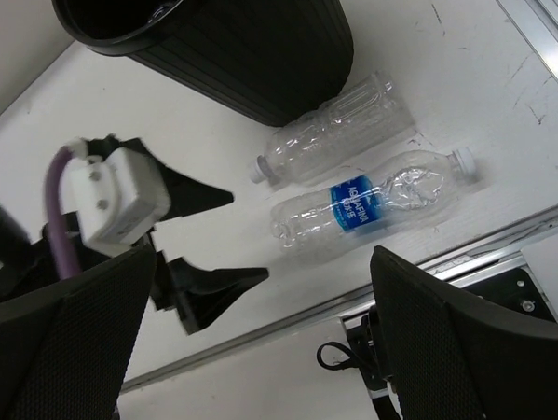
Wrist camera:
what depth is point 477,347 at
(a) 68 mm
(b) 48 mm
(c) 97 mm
(a) 68 mm
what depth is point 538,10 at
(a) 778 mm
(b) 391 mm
(b) 391 mm
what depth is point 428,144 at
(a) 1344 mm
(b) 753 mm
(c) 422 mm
(c) 422 mm
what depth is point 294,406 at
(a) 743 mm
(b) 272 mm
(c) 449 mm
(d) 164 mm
(c) 449 mm
